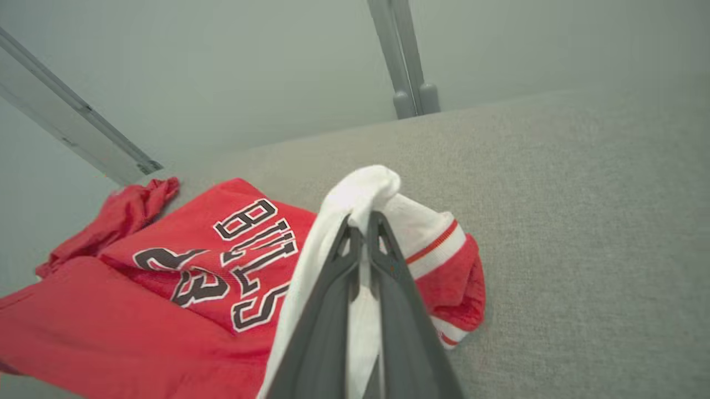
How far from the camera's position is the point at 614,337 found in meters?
0.144

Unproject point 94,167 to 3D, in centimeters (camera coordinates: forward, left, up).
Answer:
(82.2, 81.3, 10.1)

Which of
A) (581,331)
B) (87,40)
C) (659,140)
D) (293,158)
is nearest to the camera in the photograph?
(581,331)

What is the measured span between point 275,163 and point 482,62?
1.458 ft

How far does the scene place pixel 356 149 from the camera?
1.109 ft

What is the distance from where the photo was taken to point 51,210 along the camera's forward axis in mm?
708

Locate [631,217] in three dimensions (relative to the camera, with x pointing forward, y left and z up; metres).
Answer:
(0.179, -0.189, -0.012)

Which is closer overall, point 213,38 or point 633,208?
point 633,208

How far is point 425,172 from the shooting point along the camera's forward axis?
0.268 meters

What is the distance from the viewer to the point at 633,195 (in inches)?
7.40

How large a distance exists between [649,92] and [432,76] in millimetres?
378

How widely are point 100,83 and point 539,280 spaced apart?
42.56 inches

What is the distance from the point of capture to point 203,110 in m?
0.749

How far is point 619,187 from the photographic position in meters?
0.194

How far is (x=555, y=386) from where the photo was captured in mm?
141

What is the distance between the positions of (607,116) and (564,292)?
7.28 inches

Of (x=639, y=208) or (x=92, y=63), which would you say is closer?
(x=639, y=208)

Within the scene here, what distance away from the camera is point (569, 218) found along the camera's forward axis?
0.632 ft

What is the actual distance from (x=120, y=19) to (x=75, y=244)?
0.548 m

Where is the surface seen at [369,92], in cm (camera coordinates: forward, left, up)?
(62.2, -3.4, 24.6)

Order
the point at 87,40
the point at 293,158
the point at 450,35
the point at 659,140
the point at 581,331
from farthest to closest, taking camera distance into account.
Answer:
the point at 87,40 → the point at 450,35 → the point at 293,158 → the point at 659,140 → the point at 581,331

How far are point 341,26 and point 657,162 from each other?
0.516 m

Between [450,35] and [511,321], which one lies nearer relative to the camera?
[511,321]
